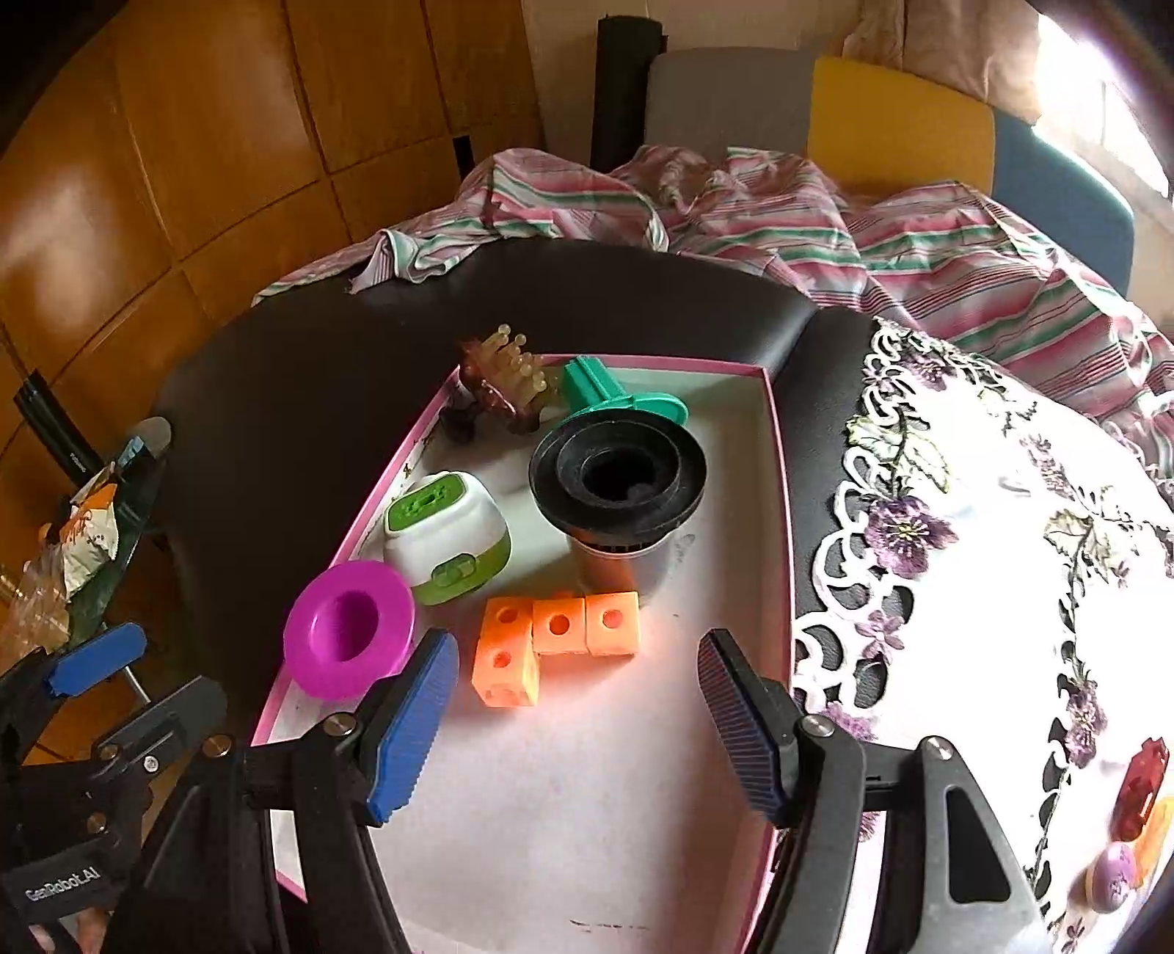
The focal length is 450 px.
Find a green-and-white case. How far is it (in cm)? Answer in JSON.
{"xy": [447, 535], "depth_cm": 16.1}
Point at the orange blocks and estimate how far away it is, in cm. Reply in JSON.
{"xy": [555, 638], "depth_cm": 16.1}
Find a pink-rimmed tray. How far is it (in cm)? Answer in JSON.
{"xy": [779, 470], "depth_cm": 18.4}
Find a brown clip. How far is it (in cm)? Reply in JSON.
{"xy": [503, 382], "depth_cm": 22.5}
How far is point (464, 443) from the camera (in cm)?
26.3
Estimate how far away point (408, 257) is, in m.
0.482
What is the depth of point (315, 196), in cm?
68.4
